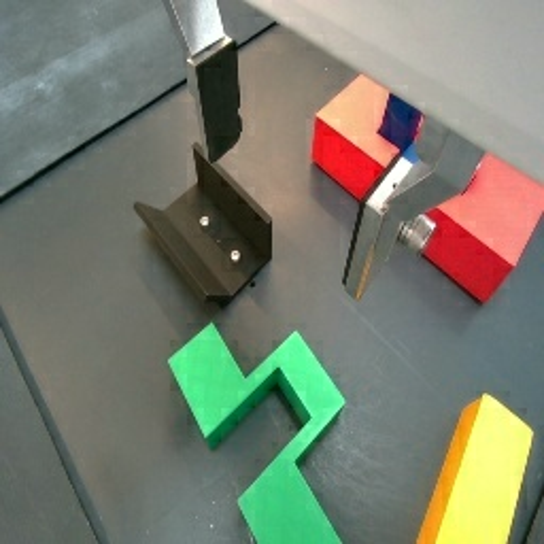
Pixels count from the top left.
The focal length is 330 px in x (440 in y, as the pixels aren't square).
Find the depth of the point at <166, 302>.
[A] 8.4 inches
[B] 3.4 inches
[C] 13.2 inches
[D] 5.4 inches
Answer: C
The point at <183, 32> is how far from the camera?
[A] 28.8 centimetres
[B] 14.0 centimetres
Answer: B
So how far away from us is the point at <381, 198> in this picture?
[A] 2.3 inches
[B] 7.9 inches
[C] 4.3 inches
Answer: C
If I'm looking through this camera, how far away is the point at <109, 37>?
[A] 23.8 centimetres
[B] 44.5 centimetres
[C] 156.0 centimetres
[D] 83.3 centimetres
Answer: B
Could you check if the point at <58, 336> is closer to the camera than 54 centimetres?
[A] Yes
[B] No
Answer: A
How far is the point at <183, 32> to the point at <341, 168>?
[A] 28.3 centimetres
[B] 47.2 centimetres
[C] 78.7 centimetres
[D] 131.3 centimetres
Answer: A
